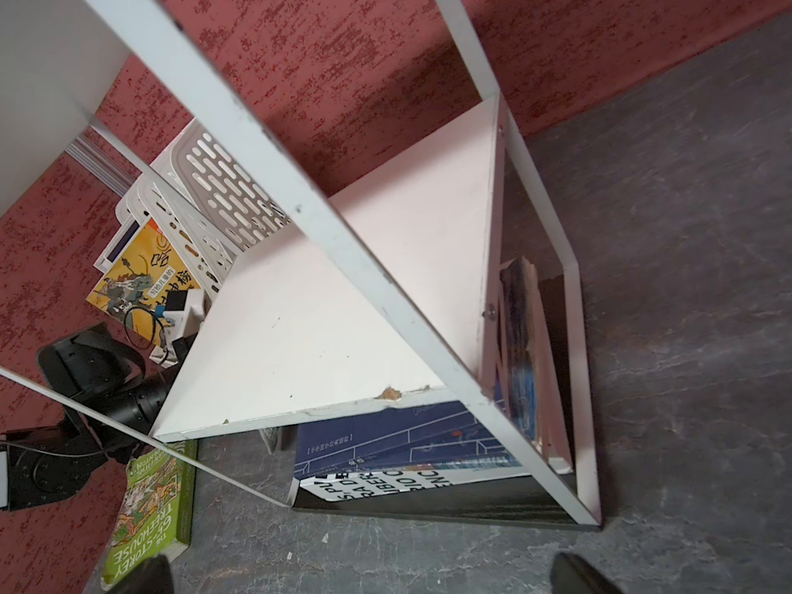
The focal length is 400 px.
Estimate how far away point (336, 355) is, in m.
0.220
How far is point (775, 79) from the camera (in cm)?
32.9
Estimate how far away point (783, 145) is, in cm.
29.8
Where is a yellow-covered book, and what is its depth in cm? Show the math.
Pixel: (147, 272)
Opposite edges: (124, 324), (178, 254)
Size in the image = √((178 - 124)² + (324 - 254)²) = 88 px
Real size ≈ 13.8 cm
Depth = focal length · real size / size in the image = 400 · 13.8 / 88 = 62.7 cm
